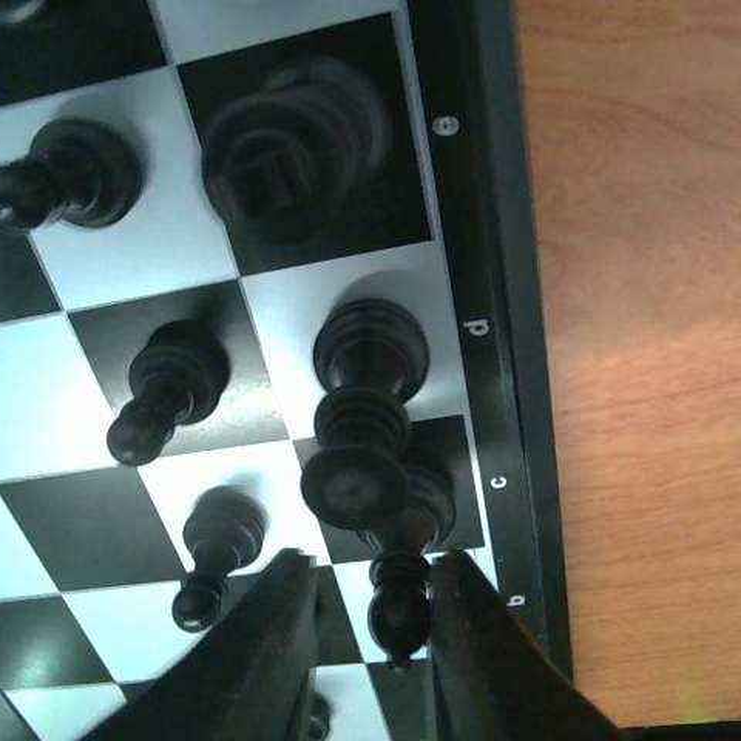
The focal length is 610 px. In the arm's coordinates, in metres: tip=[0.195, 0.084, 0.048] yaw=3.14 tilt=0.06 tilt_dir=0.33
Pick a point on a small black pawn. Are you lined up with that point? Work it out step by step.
Small black pawn: pixel (179, 374)
Going straight down, the gripper lands at: (378, 583)
Error right in the picture ≈ -0.033 m
Error up in the picture ≈ 0.029 m
Picture right, in the arm's axes = (cos(yaw), sin(yaw)) = (cos(3.14), sin(3.14)) = (-1.000, 0.002)
Picture up, in the arm's axes = (-sin(yaw), cos(yaw)) = (-0.002, -1.000)
Move = error right × picture right + error up × picture up = -0.033 × (-1.000, 0.002) + 0.029 × (-0.002, -1.000) = (0.033, -0.029) m
Goal = tip + move = (0.195, 0.084) + (0.033, -0.029) = (0.228, 0.055) m
Distance to move = √(0.033² + (-0.029)²) = 0.044 m
Lined up (within 0.02 m)? 0.044 ≥ 0.02, so no
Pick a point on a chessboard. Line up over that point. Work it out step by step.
Chessboard: pixel (36, 562)
Going straight down, the gripper lands at: (378, 583)
Error right in the picture ≈ -0.076 m
Error up in the picture ≈ -0.023 m (measured in the arm's xy plane; from this camera angle, the point appears above the landing spot)
Picture right, in the arm's axes = (cos(yaw), sin(yaw)) = (cos(3.14), sin(3.14)) = (-1.000, 0.002)
Picture up, in the arm's axes = (-sin(yaw), cos(yaw)) = (-0.002, -1.000)
Move = error right × picture right + error up × picture up = -0.076 × (-1.000, 0.002) + (-0.023) × (-0.002, -1.000) = (0.076, 0.023) m
Goal = tip + move = (0.195, 0.084) + (0.076, 0.023) = (0.271, 0.107) m
Distance to move = √(0.076² + 0.023²) = 0.079 m
Lined up to begin with (within 0.02 m)? 0.079 ≥ 0.02, so no
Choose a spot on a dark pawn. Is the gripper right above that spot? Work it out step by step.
Dark pawn: pixel (77, 176)
Going straight down, the gripper lands at: (378, 583)
Error right in the picture ≈ -0.041 m
Error up in the picture ≈ 0.060 m
Picture right, in the arm's axes = (cos(yaw), sin(yaw)) = (cos(3.14), sin(3.14)) = (-1.000, 0.002)
Picture up, in the arm's axes = (-sin(yaw), cos(yaw)) = (-0.002, -1.000)
Move = error right × picture right + error up × picture up = -0.041 × (-1.000, 0.002) + 0.060 × (-0.002, -1.000) = (0.041, -0.060) m
Goal = tip + move = (0.195, 0.084) + (0.041, -0.060) = (0.236, 0.024) m
Distance to move = √(0.041² + (-0.060)²) = 0.073 m
Lined up (within 0.02 m)? 0.073 ≥ 0.02, so no
